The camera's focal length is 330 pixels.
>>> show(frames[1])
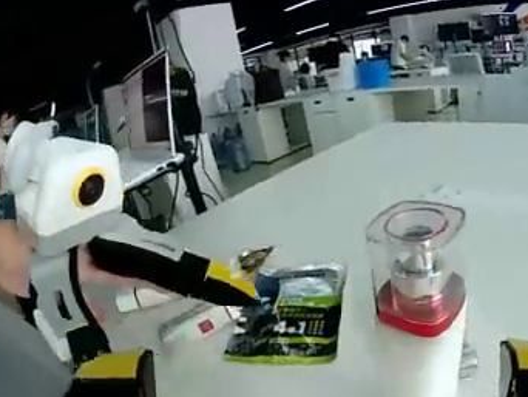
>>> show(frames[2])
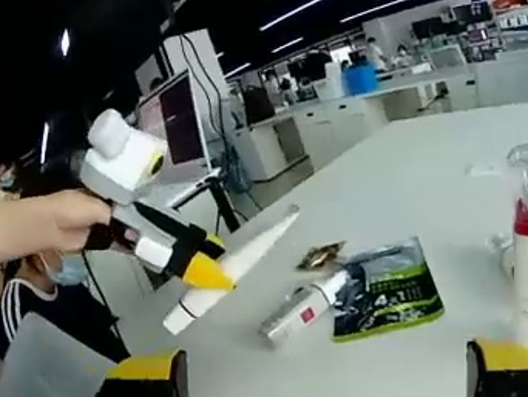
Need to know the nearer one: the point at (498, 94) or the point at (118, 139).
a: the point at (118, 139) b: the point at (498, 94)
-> a: the point at (118, 139)
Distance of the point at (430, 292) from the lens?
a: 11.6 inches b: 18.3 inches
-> a: 11.6 inches
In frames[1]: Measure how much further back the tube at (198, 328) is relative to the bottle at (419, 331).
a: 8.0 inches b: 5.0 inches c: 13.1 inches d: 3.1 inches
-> a: 8.0 inches
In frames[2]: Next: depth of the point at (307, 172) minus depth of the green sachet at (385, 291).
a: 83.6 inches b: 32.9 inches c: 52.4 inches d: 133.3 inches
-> d: 133.3 inches
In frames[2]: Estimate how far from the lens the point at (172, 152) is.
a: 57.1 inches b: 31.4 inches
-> b: 31.4 inches
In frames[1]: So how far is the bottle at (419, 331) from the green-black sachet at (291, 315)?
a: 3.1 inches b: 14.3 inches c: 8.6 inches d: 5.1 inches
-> c: 8.6 inches
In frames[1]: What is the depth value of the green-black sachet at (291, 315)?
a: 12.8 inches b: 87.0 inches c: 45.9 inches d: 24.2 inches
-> a: 12.8 inches
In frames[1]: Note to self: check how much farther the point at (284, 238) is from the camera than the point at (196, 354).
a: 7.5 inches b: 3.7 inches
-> a: 7.5 inches
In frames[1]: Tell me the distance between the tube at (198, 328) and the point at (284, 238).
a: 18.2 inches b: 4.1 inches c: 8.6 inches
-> c: 8.6 inches
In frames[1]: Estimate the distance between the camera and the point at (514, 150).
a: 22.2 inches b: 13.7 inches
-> a: 22.2 inches
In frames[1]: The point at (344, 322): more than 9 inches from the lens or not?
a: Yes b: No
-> a: Yes
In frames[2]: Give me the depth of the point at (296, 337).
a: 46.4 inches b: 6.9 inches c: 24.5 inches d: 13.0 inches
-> d: 13.0 inches
